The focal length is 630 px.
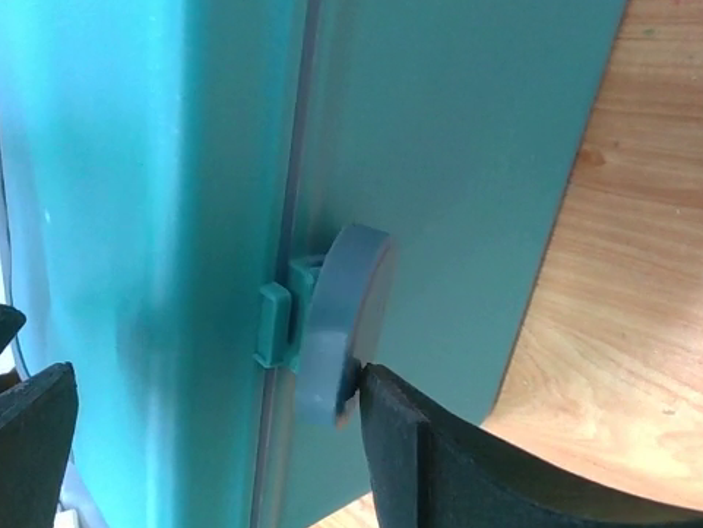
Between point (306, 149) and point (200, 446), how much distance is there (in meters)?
0.074

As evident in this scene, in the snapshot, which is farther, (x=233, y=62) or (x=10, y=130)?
(x=10, y=130)

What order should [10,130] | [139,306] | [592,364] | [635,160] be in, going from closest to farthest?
[139,306], [10,130], [635,160], [592,364]

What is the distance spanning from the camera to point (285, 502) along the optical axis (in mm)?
178

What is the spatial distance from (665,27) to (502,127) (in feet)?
0.192

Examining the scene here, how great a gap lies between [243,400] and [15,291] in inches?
5.01

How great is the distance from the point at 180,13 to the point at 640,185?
16.0cm

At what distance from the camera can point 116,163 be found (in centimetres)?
13.0

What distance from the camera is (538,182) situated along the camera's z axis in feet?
0.700

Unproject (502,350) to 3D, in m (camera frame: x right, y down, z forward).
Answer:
(0.055, 0.033, 0.249)

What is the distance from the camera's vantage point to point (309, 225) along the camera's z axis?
0.143m

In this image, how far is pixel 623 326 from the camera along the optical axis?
0.740 feet

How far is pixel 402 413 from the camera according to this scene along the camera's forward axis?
0.355 feet

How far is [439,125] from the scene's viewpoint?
6.45 inches

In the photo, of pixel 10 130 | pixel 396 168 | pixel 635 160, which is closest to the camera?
pixel 396 168

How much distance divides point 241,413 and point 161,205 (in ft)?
0.189

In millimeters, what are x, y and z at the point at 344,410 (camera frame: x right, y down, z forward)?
(-2, 33, 142)

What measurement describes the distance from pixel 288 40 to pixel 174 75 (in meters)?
0.024

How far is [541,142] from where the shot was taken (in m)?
0.204

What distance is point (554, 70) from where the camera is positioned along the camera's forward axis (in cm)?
19.3

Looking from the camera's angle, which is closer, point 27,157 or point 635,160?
point 27,157

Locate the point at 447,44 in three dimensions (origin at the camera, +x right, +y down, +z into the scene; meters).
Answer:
(0.021, -0.051, 0.154)
